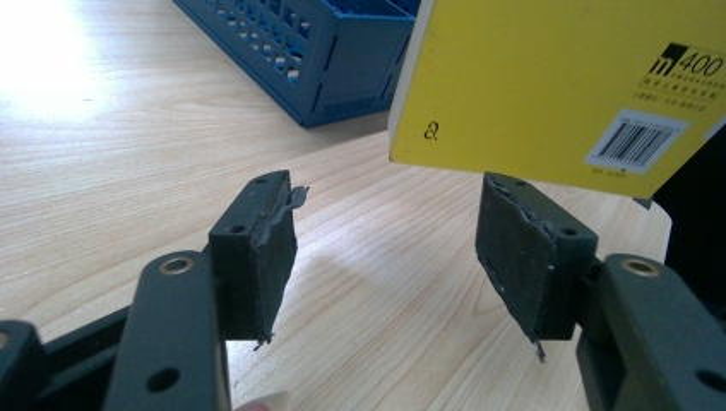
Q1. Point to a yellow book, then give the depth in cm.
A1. 548,77, 15.8 cm

